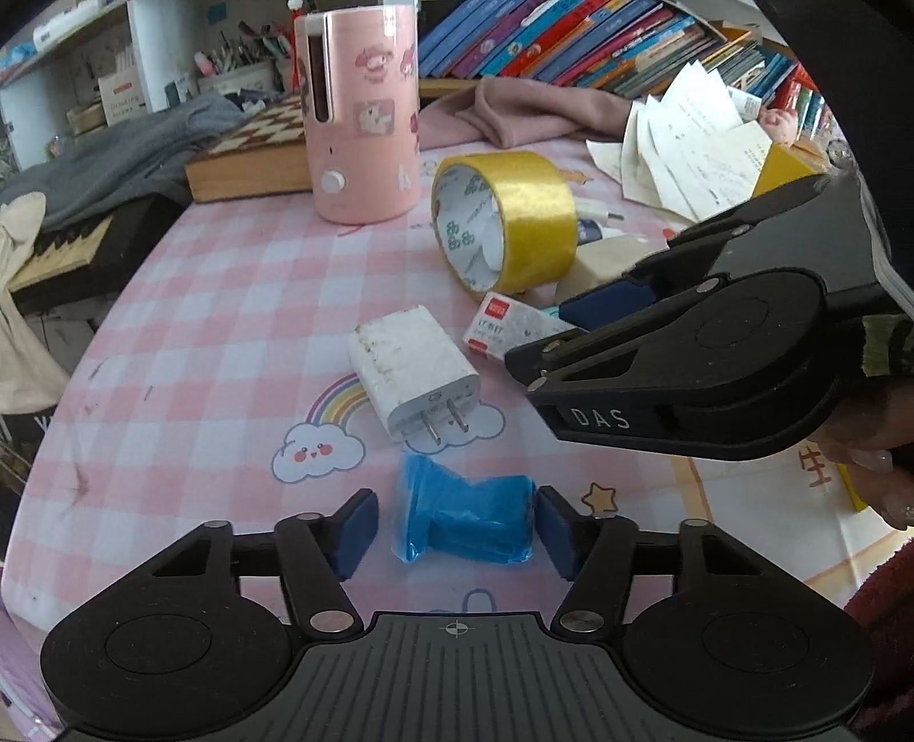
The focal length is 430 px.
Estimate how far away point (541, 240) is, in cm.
19.0
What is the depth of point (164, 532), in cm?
14.9
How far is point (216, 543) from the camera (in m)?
0.080
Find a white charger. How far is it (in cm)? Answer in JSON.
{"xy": [413, 368], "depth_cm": 17.5}
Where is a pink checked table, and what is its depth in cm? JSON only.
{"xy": [228, 297], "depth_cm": 24.2}
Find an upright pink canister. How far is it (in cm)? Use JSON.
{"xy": [359, 108], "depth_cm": 22.0}
